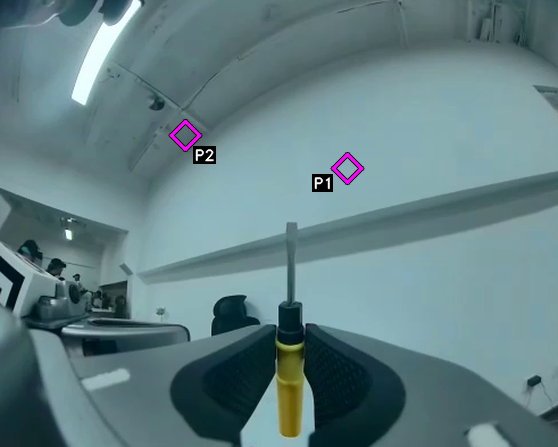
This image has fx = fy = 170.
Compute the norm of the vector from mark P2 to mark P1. 217.6 centimeters
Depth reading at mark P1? 89.8 centimeters
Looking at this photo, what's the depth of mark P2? 207.6 centimeters
